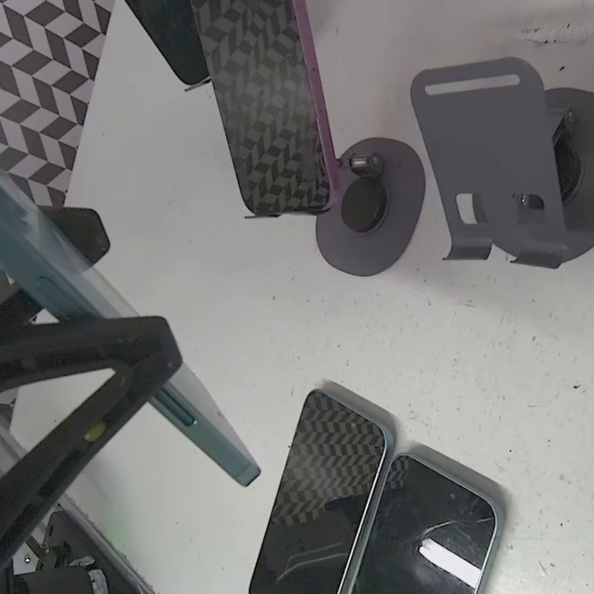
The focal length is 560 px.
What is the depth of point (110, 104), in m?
0.57
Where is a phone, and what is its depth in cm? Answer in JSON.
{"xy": [435, 527], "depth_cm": 29.4}
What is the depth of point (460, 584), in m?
0.28
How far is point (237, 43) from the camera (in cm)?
27.2
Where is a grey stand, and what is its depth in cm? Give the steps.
Location: (519, 141)
Endpoints: (516, 59), (548, 267)
Size in pixels = sqrt((548 - 516)^2 + (267 - 59)^2) = 210 px
Real size ≈ 8.3 cm
Distance from the camera = focal length * real size / size in pixels = 560 * 8.3 / 210 = 22.1 cm
